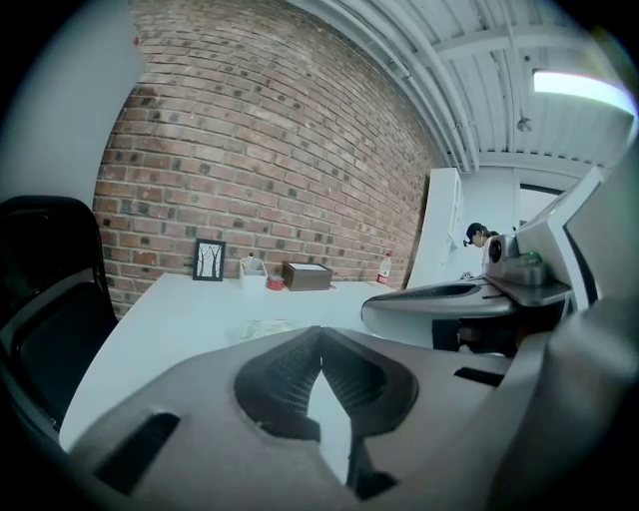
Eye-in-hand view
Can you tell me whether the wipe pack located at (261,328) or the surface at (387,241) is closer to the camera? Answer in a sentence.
Looking at the wipe pack located at (261,328) and the surface at (387,241), what sits nearer the lens is the wipe pack located at (261,328).
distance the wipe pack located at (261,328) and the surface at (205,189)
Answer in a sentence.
Going straight from the wipe pack located at (261,328) to the surface at (205,189) covers 523 mm.
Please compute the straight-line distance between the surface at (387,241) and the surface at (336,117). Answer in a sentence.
The real-world distance between the surface at (387,241) and the surface at (336,117) is approximately 896 mm.
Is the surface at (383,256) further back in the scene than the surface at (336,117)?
Yes.
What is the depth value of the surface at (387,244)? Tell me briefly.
The surface at (387,244) is at a depth of 1107 mm.
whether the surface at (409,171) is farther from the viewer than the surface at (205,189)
Yes.
